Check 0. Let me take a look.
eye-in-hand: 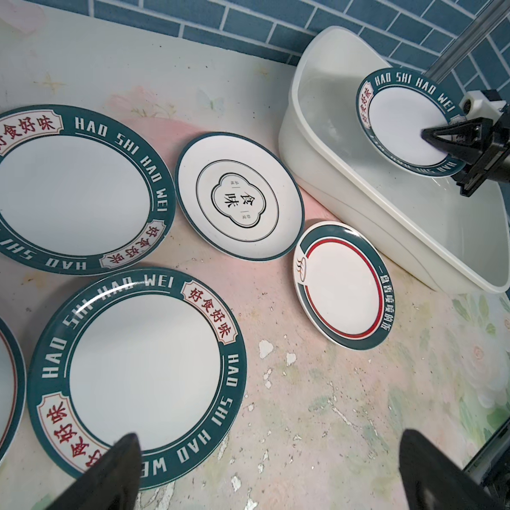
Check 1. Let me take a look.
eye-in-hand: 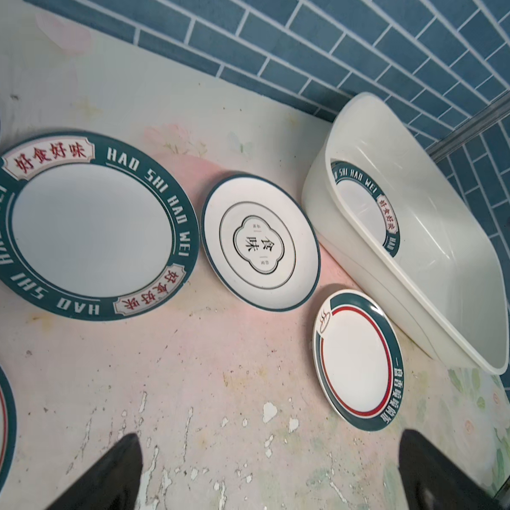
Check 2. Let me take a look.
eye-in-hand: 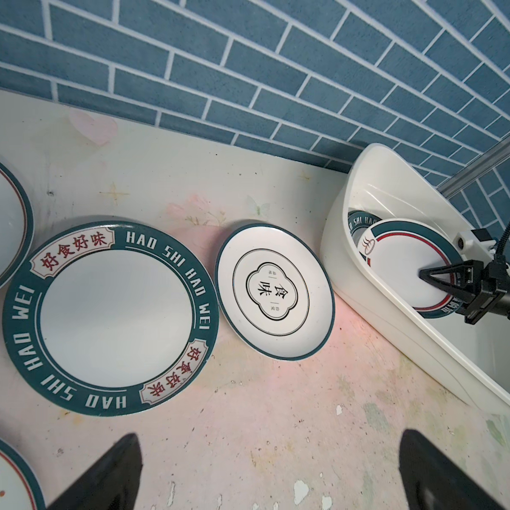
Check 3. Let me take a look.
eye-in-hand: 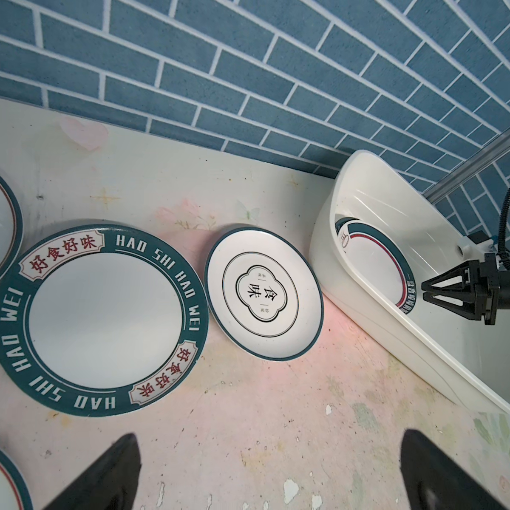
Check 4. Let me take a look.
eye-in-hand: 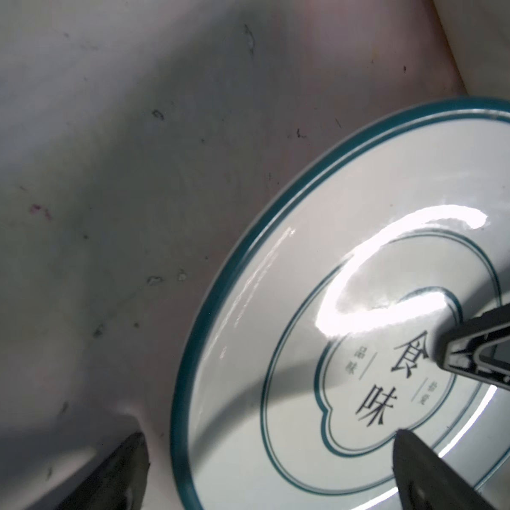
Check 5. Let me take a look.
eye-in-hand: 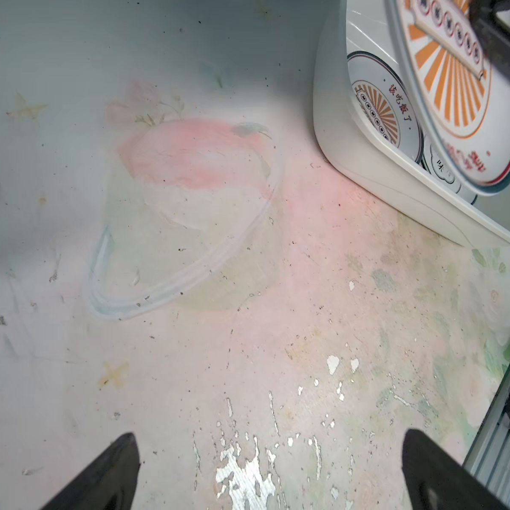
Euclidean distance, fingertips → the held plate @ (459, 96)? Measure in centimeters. 19.1cm
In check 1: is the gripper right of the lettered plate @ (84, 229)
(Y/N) Y
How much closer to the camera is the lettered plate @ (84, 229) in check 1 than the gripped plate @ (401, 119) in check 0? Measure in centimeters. 13.3cm
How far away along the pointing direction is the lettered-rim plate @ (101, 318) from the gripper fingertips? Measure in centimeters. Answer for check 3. 16.7cm
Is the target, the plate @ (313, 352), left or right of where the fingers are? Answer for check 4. right
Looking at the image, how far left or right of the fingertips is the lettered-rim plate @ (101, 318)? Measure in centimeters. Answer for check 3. left 16.4cm
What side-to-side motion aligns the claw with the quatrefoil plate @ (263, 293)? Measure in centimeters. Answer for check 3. left 1.0cm
